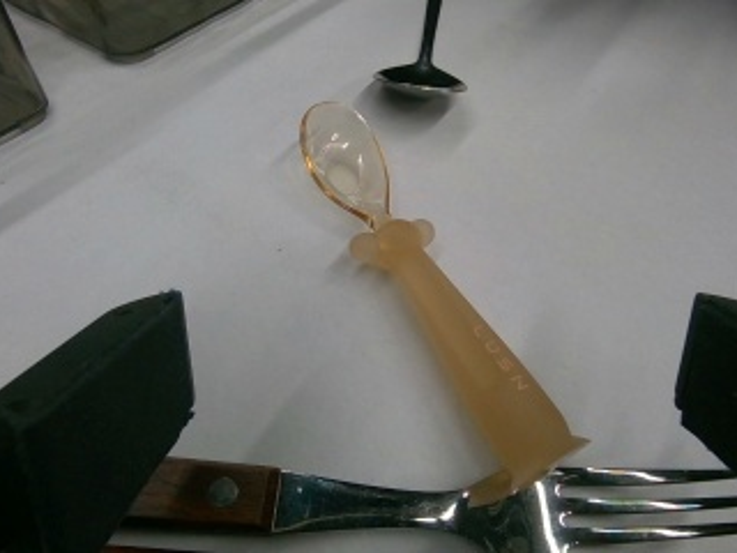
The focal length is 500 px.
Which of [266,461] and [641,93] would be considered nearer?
[266,461]

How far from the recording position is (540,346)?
5.49 inches

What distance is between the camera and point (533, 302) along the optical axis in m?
0.148

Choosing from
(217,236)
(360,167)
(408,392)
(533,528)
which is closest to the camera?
(533,528)

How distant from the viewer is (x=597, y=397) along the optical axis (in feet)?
0.433

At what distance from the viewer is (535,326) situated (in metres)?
0.143

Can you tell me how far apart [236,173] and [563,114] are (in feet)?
0.449

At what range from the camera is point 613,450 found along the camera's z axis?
12.3cm

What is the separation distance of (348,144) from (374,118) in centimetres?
1.9

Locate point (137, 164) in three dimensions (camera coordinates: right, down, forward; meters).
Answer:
(-0.075, -0.037, 0.165)

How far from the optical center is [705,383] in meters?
0.076

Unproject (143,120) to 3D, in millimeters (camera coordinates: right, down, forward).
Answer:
(-79, -55, 177)

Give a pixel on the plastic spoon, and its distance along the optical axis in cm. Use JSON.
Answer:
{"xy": [443, 335], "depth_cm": 12.2}

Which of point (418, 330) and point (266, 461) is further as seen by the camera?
point (418, 330)

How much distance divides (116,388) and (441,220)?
11.9cm

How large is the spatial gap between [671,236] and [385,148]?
10.6cm

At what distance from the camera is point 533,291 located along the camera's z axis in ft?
0.494

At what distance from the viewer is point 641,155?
0.645ft
